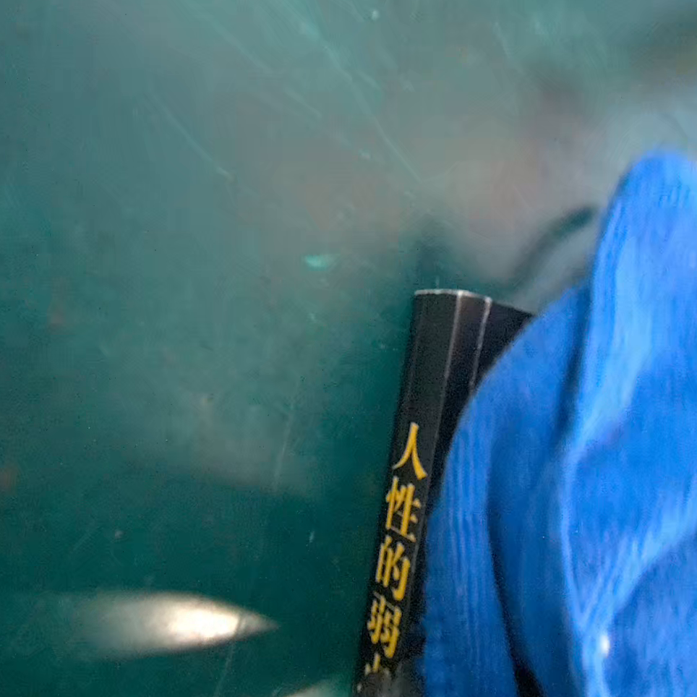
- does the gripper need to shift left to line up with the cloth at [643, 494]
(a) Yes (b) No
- b
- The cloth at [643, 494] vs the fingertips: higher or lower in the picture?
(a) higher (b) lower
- a
